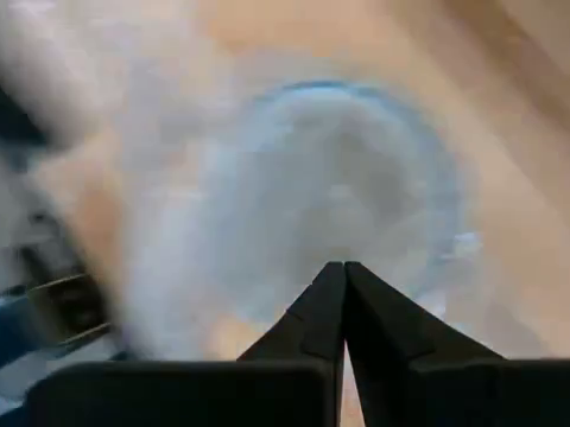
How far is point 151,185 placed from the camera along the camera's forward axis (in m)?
0.27

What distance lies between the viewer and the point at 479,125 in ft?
0.65

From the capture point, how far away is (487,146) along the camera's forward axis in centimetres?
19.6

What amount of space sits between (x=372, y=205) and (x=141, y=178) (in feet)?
0.52

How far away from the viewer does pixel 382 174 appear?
216mm

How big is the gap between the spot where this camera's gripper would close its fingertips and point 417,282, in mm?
123

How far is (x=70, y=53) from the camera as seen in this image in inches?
11.05

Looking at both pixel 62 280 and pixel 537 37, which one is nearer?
pixel 537 37

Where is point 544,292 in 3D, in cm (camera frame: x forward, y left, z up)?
(19.3, -13.7, -4.2)

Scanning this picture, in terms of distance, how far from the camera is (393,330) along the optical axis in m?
0.07

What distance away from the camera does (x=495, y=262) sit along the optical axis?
200 mm

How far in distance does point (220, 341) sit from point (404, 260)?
0.439ft

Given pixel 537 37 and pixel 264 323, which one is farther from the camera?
pixel 264 323

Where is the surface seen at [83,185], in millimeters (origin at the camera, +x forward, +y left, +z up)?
(288, 145, 20)

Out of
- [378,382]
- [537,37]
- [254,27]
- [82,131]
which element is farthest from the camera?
[82,131]

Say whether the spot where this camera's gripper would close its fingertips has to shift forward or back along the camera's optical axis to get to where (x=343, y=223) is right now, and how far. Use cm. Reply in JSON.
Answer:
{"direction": "forward", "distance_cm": 11.8}

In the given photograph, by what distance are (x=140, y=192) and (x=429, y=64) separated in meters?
0.20

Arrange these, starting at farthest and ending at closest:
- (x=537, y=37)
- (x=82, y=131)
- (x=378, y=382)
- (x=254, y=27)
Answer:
(x=82, y=131)
(x=254, y=27)
(x=537, y=37)
(x=378, y=382)

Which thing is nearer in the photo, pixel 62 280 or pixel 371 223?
pixel 371 223

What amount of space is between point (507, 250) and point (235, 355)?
17.9cm

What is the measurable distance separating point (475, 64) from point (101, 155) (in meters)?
0.25

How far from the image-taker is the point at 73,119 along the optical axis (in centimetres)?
28.5

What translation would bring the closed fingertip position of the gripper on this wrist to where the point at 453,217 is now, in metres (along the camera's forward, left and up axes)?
(0.097, -0.074, 0.017)

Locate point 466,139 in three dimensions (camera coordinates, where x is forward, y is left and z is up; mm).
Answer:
(200, -97, 40)

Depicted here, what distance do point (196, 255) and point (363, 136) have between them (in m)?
0.13

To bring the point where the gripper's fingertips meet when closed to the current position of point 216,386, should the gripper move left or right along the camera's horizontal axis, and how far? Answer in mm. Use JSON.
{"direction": "left", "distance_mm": 24}

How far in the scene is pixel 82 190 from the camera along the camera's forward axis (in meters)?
0.29
